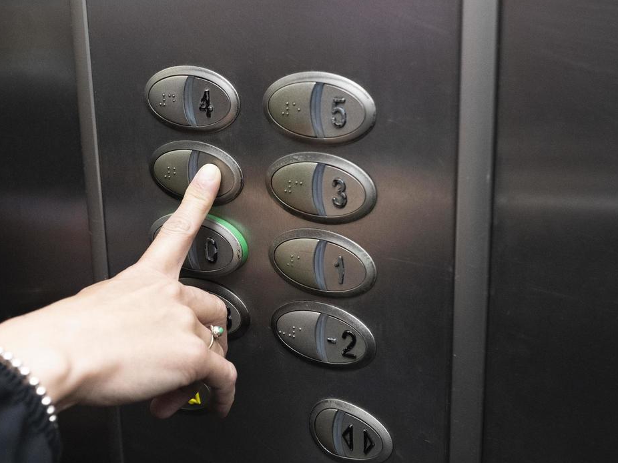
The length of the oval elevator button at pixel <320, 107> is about 6.8 cm.
